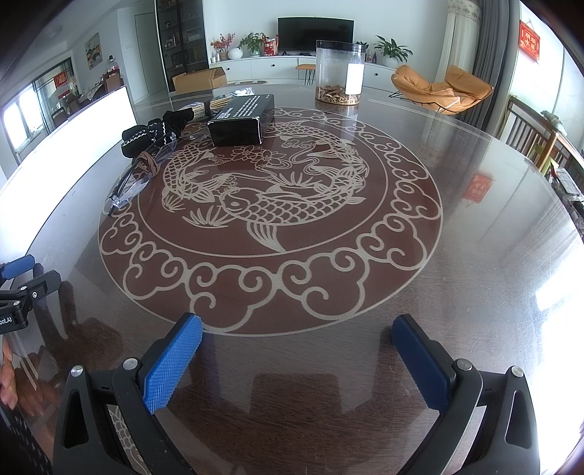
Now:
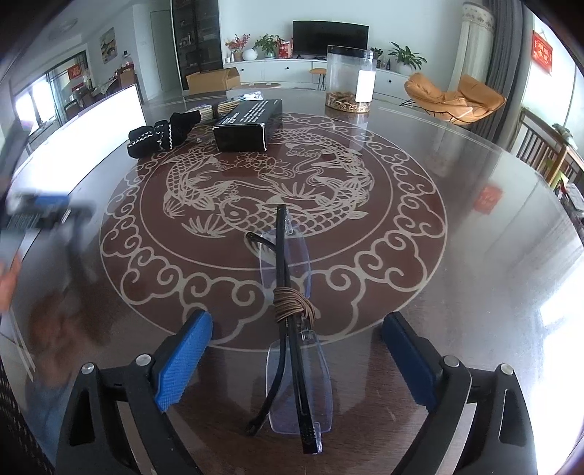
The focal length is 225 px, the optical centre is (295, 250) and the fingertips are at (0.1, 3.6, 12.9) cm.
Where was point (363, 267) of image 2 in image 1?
[366, 248]
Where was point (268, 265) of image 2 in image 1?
[273, 252]
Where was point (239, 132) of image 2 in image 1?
[234, 126]
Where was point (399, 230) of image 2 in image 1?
[397, 213]
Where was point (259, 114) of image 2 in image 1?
[252, 108]
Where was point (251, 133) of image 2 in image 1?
[247, 126]
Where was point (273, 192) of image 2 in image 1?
[272, 182]
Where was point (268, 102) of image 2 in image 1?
[260, 97]
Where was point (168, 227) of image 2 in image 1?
[169, 221]
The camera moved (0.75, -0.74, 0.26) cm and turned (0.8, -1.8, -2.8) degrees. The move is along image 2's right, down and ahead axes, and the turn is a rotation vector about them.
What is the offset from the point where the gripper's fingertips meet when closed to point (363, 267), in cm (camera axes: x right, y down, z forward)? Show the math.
In image 1: (366, 248)
Lens distortion: small
Corrected for the turn = (366, 248) rotated by (-0.8, 1.8, 2.8) degrees = (374, 255)
Disparity in y = 255 − 267 = -12 px
Pixels from centre = 255 − 250 = 5 px
Depth = (focal length × move down − pixels from centre × move ahead) / disparity = (225 × (-0.74) − 5 × 0.26) / (-12) = (-166.5 − 1.3) / (-12) = -167.8 / (-12) = 14.0 cm
Right of the camera ≈ 4.4 cm
Down from the camera ≈ 1.1 cm
From the fingertips = (right, down, depth) − fingertips = (4.4, 1.1, 14.0) − (0.1, 3.6, 12.9) = (4.3, -2.5, 1.1) cm
Between the fingers? no
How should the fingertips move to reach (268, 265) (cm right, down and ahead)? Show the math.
In image 1: (273, 252)
Lens distortion: small
Corrected for the turn = (273, 252) rotated by (-0.8, 1.8, 2.8) degrees = (280, 254)
Disparity in x = 280 − 268 = 12 px
Pixels from centre = 280 − 295 = -15 px
Depth = (focal length × move right − pixels from centre × move ahead) / disparity = (225 × 0.75 − (-15) × 0.26) / 12 = (168.75 − (-3.9)) / 12 = 172.65 / 12 = 14.4 cm
Right of the camera = (x − centre x) × depth / focal length = (268 − 295) × 14.4 / 225 = -1.7 cm
Down from the camera = (y − centre y) × depth / focal length = (265 − 250) × 14.4 / 225 = 1.0 cm
From the fingertips = (right, down, depth) − fingertips = (-1.7, 1.0, 14.4) − (0.1, 3.6, 12.9) = (-1.8, -2.6, 1.5) cm
Between the fingers? no
